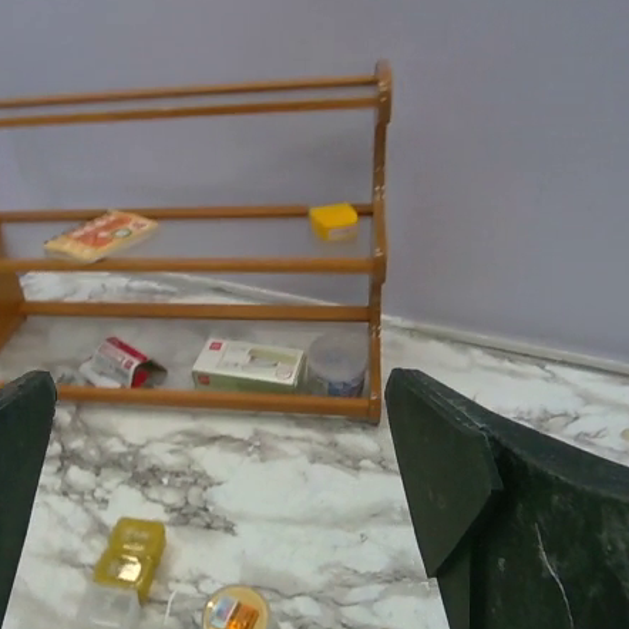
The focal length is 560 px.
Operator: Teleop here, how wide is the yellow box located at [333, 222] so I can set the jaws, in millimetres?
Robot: 46 mm
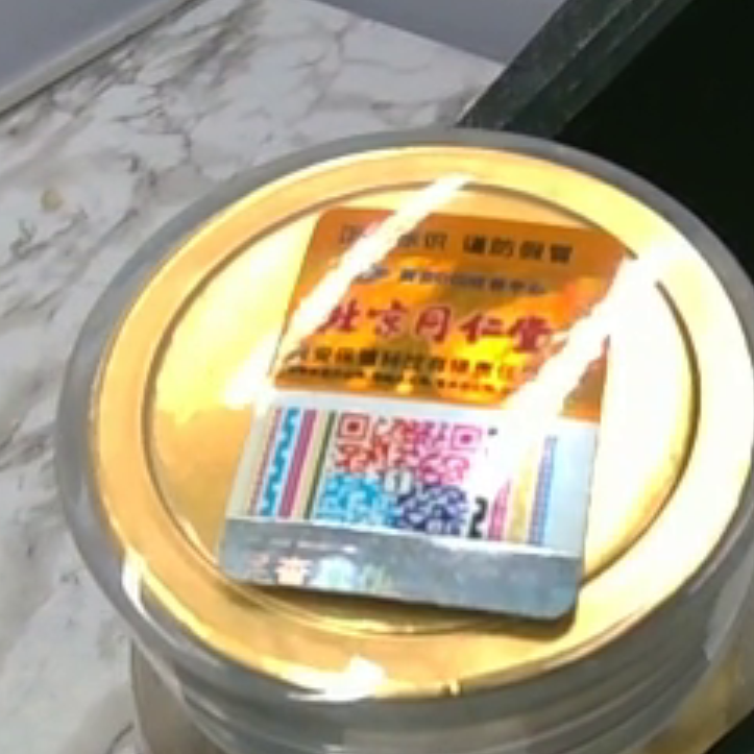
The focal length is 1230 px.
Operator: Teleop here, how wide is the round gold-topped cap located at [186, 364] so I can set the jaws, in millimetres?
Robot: 35 mm
